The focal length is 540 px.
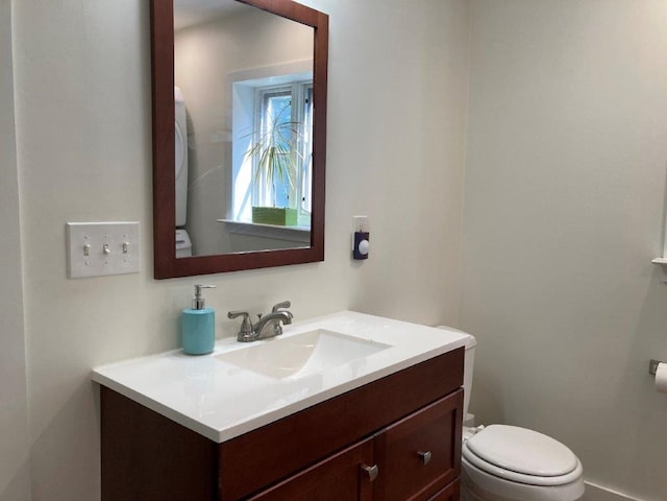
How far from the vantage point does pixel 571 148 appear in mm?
2119

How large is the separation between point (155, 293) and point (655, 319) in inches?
69.1

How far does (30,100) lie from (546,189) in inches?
73.0

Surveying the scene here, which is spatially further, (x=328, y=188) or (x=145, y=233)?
(x=328, y=188)

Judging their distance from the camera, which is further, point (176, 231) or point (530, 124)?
point (530, 124)

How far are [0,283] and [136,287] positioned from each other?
0.30 m

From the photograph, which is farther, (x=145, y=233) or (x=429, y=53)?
(x=429, y=53)

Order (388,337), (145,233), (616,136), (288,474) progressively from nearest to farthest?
(288,474)
(145,233)
(388,337)
(616,136)

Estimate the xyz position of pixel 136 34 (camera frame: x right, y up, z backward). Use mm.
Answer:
(-456, 497, -1237)

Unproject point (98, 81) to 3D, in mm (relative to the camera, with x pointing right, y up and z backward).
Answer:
(-519, 372, -1185)

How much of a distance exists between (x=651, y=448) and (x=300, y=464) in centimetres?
159

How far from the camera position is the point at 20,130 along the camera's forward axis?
3.53 ft

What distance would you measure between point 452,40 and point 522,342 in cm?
133

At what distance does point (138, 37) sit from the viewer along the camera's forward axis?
1.24 metres

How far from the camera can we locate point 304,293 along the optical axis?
1.72m

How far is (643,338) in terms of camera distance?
6.57ft

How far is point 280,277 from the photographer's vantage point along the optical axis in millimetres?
1640

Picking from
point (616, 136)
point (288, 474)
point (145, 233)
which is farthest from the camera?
point (616, 136)

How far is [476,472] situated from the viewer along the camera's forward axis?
1.80 meters

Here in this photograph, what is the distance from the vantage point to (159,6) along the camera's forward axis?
49.4 inches

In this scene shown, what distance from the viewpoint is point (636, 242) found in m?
1.99

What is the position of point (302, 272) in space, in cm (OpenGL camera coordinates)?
(-10, -7, -172)

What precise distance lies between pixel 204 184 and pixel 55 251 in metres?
0.41
